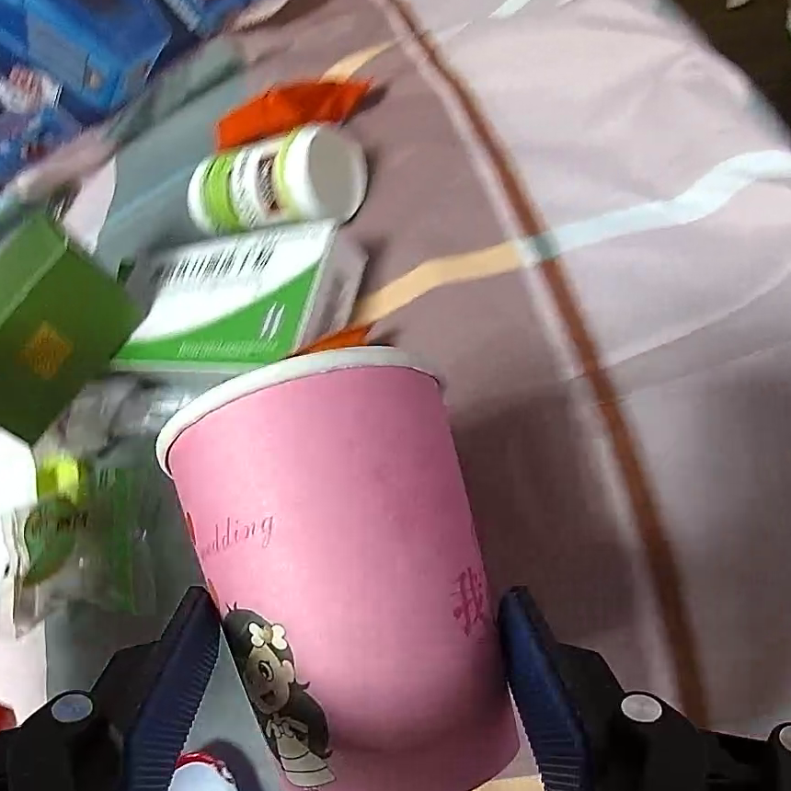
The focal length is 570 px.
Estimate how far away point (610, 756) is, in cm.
6.8
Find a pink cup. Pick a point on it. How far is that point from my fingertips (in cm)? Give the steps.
Where the fingertips would meet: at (363, 613), depth: about 12.9 cm
Pink cup: at (338, 565), depth: about 9.4 cm
Ahead = object depth - fingertip depth = 9.4 - 12.9 = -3.5 cm
Right of the fingertips: about -0.5 cm
Down from the fingertips: about -1.8 cm
Distance = sqrt(ahead^2 + right^2 + down^2) = sqrt((-3.5)^2 + (-0.5)^2 + (-1.8)^2) = 4.0 cm
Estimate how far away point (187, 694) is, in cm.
9.3
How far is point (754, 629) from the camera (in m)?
0.136
